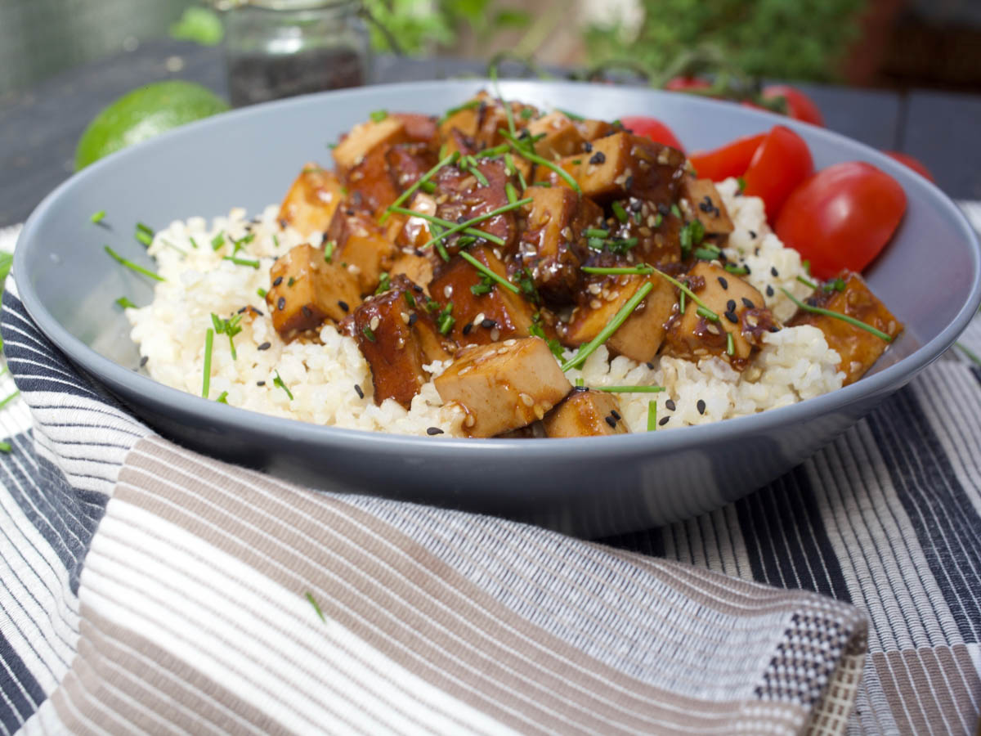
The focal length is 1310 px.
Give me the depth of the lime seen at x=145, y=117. 14.6 inches
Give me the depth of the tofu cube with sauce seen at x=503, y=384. 9.9 inches
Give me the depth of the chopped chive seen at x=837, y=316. 11.2 inches
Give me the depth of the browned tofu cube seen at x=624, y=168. 11.4 inches
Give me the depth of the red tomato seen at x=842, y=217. 12.3 inches
